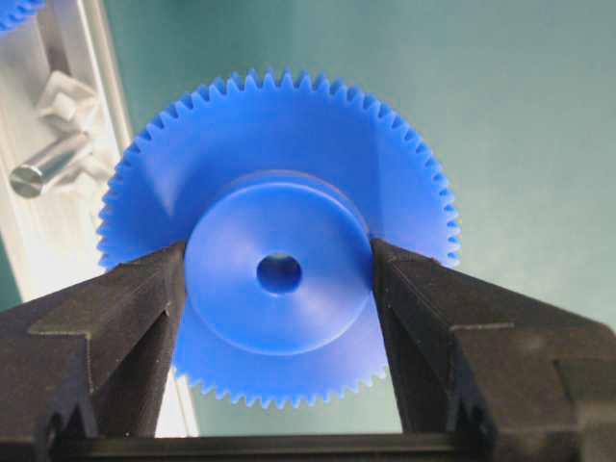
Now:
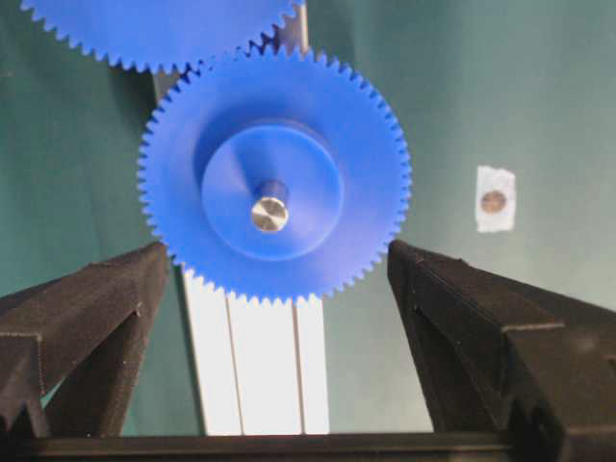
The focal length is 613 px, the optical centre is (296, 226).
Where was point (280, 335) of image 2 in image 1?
hidden
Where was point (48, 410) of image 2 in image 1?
on the gripper
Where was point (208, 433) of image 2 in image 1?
hidden
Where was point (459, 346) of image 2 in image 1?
on the gripper
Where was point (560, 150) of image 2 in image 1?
hidden
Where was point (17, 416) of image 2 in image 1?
on the gripper
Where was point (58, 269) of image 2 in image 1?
out of view
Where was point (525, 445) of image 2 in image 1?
on the gripper
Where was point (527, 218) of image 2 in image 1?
hidden
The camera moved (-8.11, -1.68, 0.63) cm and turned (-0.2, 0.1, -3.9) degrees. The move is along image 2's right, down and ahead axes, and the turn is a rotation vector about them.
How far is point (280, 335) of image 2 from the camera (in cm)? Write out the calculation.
In image 1: hidden, so can't triangulate
Depth by eye ≈ 29.2 cm
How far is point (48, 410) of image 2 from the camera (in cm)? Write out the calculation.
In image 1: it moves with the camera, so can't triangulate
Depth by eye ≈ 12.7 cm
